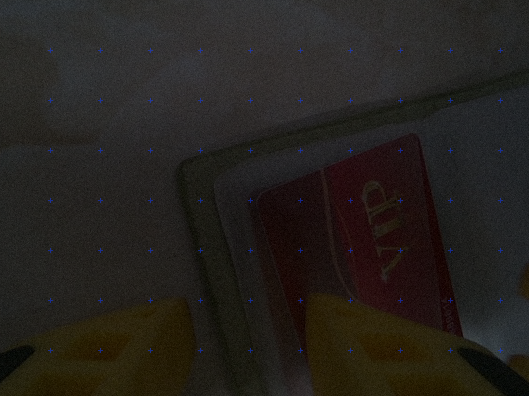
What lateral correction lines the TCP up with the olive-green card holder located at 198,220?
left 1.1 cm

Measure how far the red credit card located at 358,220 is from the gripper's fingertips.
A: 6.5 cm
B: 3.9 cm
B

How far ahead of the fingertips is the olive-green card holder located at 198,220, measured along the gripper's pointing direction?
0.8 cm

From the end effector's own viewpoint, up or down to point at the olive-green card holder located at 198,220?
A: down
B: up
B

